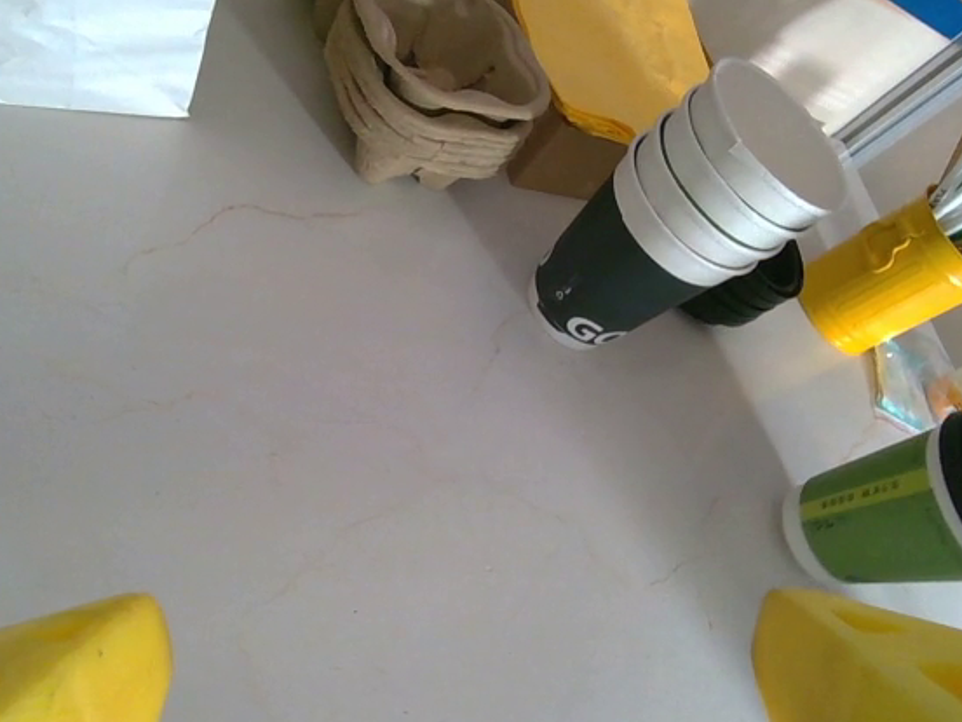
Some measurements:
<question>Tell me the sideways offset of the cup at <898, 513> relative to the end effector.</question>
<answer>Right 228 millimetres</answer>
<question>What vertical offset, in the gripper frame, lies between the paper bag at <58, 32> and the gripper's approach axis?</question>
<answer>Up 77 millimetres</answer>
<question>What advance is still needed to bring the fingertips level with the paper bag at <58, 32>?</question>
<answer>239 millimetres</answer>
<question>What's the approach distance from the fingertips to the cup at <898, 513>?</question>
<answer>216 millimetres</answer>
<question>The paper bag at <58, 32>, relative to the gripper: left side or right side?</question>
<answer>Left</answer>
